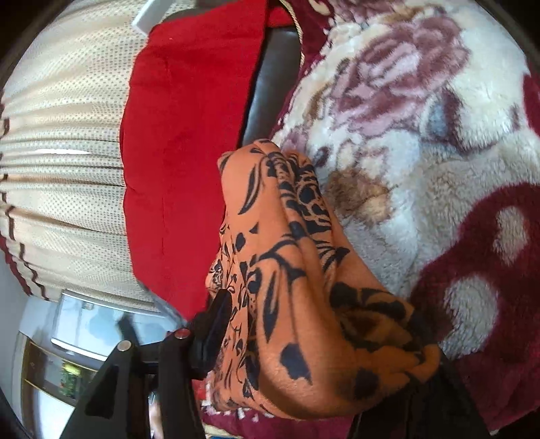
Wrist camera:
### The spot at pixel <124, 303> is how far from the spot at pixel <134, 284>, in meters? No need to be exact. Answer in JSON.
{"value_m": 0.23}

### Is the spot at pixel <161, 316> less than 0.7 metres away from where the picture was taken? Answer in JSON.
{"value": false}

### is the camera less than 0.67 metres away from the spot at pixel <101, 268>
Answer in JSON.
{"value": false}

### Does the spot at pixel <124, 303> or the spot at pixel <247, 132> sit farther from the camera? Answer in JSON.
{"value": "spot at pixel <124, 303>"}

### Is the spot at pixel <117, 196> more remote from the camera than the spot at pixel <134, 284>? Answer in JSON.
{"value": false}

